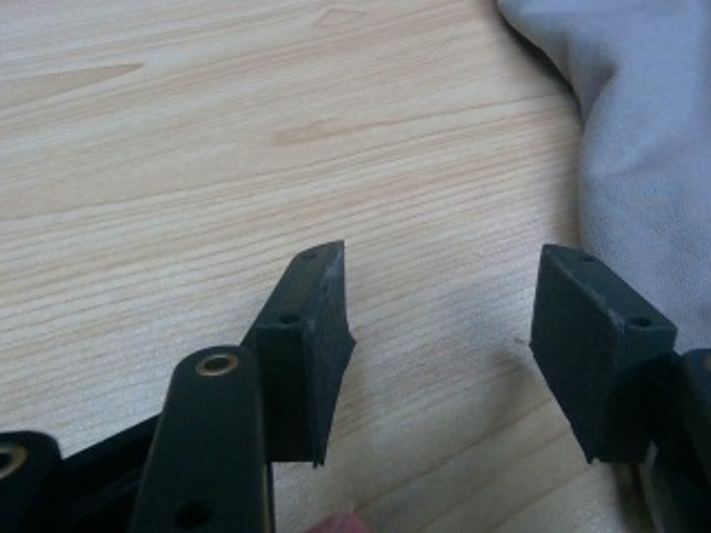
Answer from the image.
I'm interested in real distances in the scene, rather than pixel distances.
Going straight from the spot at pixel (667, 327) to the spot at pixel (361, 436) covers 0.064 m.
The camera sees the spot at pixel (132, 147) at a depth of 0.154 m.
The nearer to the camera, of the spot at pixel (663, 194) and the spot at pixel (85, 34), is the spot at pixel (663, 194).
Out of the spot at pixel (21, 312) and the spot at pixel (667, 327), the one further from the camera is the spot at pixel (21, 312).
